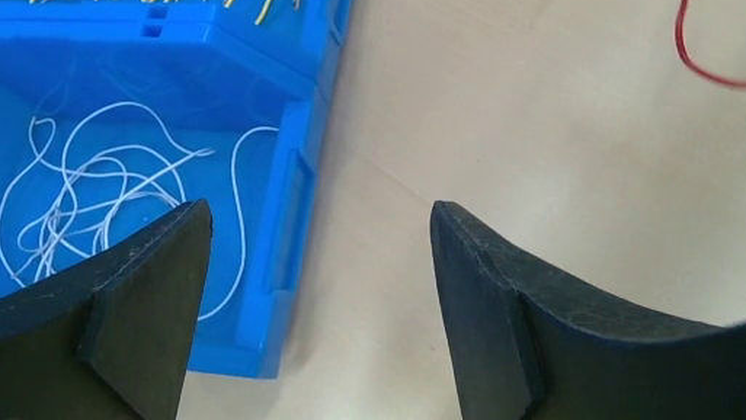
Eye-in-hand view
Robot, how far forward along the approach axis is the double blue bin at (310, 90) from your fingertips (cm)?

around 13.6 cm

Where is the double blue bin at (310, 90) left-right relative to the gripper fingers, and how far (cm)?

1.0 cm left

